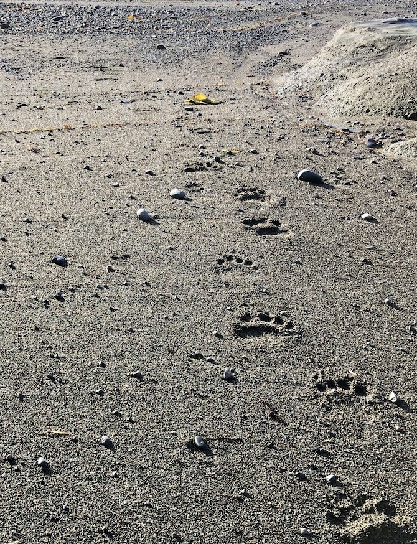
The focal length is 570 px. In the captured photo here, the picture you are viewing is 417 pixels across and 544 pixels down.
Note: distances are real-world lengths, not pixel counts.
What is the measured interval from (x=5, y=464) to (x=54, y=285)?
125 cm

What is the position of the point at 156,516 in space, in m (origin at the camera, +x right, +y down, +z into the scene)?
(-0.18, 0.86, 2.03)

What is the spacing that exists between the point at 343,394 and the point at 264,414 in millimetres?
389

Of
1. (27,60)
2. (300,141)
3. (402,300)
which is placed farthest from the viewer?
(27,60)

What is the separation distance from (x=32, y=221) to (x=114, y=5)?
14.5 metres

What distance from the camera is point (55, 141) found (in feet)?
17.6

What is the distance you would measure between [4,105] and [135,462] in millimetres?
5500

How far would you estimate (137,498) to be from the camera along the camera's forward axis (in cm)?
209

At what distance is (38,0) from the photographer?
705 inches

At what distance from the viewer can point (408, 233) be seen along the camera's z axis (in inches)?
153

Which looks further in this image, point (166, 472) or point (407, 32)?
point (407, 32)

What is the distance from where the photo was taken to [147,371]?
2.66 m

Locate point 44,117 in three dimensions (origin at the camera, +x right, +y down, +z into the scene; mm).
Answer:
(-1750, -1648, 6109)

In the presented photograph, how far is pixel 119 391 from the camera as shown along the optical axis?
8.34ft

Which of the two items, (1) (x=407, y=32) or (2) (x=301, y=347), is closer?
(2) (x=301, y=347)

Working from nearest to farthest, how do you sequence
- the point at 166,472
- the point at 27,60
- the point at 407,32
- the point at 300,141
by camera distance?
the point at 166,472 → the point at 300,141 → the point at 407,32 → the point at 27,60

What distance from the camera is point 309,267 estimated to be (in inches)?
138

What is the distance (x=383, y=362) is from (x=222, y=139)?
130 inches

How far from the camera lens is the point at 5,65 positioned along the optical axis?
8590 millimetres

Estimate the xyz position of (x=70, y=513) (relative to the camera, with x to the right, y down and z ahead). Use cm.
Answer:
(-48, 85, 203)

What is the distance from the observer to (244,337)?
9.57 ft

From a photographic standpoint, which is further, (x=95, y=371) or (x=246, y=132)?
(x=246, y=132)

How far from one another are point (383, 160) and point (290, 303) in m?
2.47
